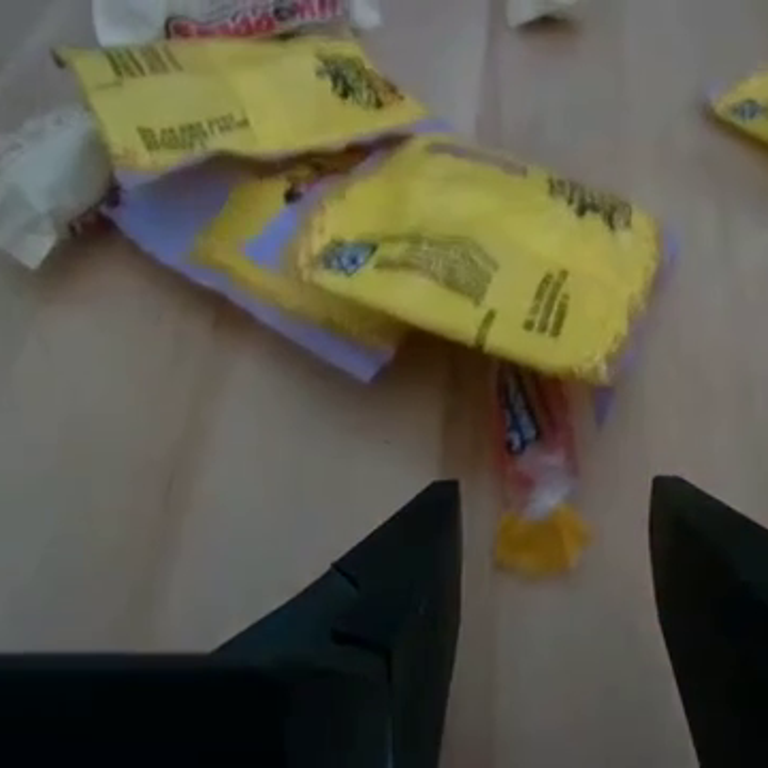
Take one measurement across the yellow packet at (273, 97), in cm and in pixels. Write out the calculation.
Real span ≈ 7.3 cm
Opposite edges: (95, 112), (397, 88)
Span in pixels = √((397 − 95)² + (112 − 88)²) = 303 px
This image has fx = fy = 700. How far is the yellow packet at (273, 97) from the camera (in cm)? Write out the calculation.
Depth = focal length × real span ÷ span in pixels = 700 × 7.3 ÷ 303 = 16.9 cm
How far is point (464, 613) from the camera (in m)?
0.123
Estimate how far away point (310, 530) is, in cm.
12.9
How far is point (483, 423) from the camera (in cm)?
14.3
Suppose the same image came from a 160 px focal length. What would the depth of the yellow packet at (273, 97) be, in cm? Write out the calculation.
Depth = focal length × real span ÷ span in pixels = 160 × 7.3 ÷ 303 = 3.9 cm
